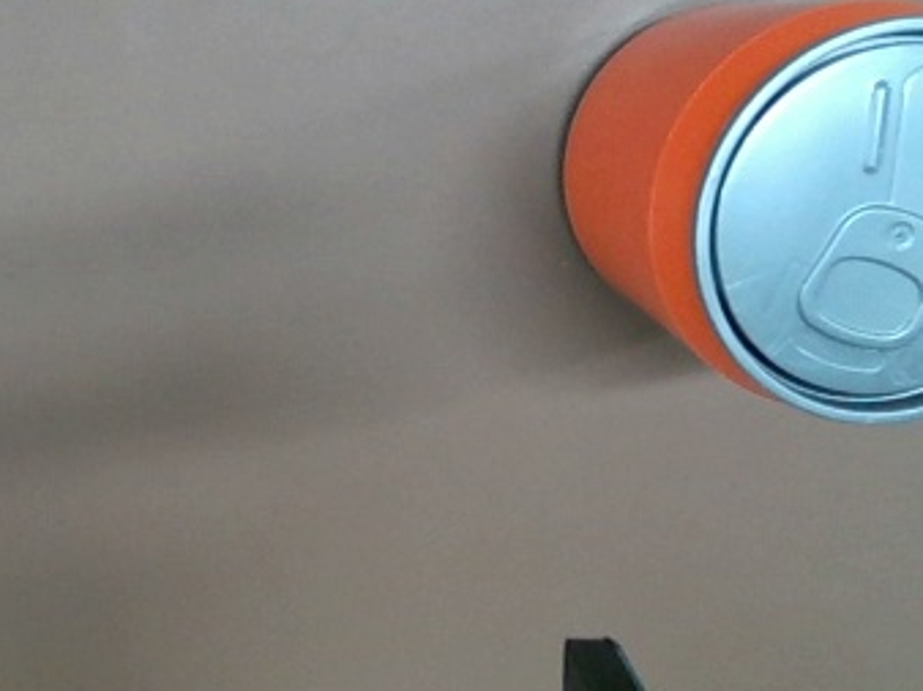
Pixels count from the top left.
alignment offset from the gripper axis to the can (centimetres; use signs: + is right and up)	(+22, +6)
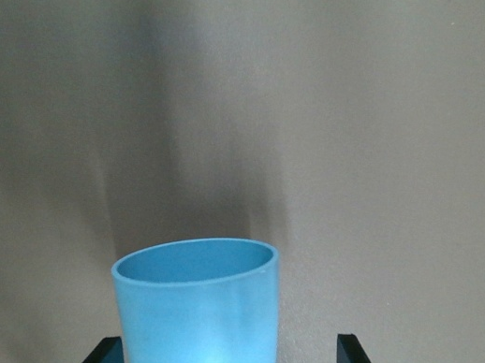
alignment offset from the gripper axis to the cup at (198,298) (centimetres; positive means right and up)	(-1, +3)
